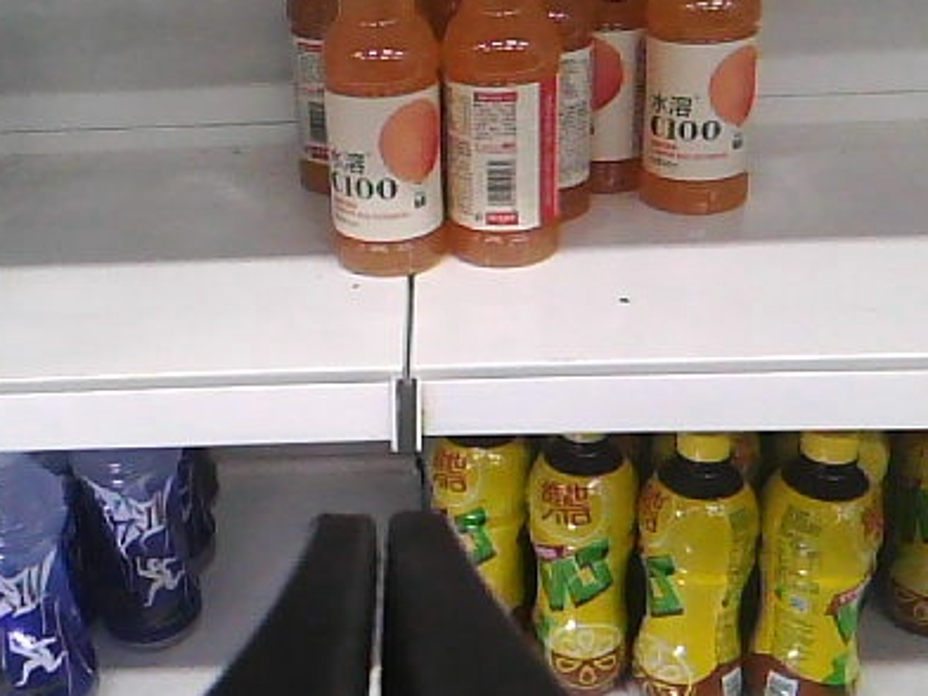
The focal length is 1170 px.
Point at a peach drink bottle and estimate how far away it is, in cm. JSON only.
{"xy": [503, 48], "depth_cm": 60.5}
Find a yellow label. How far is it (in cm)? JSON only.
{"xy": [697, 543], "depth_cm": 67.0}
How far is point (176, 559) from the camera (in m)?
0.819
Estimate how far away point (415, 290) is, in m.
0.636
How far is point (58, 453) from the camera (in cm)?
74.8
